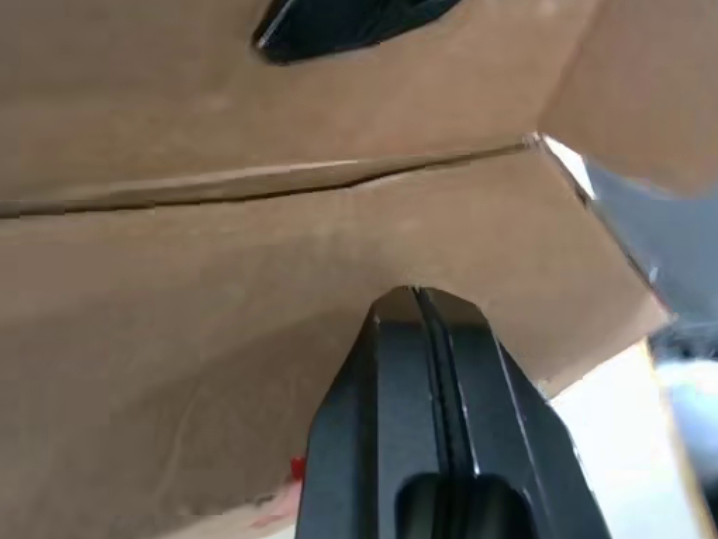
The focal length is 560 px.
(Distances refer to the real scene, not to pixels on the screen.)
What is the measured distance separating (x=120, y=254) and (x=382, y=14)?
0.064 m

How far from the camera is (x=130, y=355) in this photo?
8.8 cm

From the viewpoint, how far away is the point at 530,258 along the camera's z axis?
0.126 metres

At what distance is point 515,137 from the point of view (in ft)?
0.548

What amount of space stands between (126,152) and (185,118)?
12 mm

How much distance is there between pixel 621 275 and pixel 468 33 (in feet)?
0.220

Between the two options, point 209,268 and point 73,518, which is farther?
point 209,268

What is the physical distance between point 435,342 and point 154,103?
66 millimetres

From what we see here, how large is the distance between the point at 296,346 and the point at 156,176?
0.044m

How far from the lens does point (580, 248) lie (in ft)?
0.435

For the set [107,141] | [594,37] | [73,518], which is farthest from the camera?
[594,37]

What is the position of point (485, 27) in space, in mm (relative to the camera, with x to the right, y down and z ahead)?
(29, -56, 126)

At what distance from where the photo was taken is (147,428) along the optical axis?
3.24 inches

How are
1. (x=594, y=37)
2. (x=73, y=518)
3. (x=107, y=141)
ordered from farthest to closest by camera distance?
(x=594, y=37), (x=107, y=141), (x=73, y=518)

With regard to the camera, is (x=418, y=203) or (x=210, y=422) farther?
(x=418, y=203)

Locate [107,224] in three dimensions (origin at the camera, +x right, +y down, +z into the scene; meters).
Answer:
(-0.046, -0.008, 0.103)

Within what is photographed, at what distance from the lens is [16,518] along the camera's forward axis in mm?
71

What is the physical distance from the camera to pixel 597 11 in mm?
144

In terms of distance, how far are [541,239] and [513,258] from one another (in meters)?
0.012

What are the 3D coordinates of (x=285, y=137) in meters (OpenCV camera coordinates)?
(-0.016, -0.028, 0.119)

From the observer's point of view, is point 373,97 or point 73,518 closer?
point 73,518

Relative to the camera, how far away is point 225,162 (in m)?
0.116

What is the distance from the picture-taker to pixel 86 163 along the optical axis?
0.100m
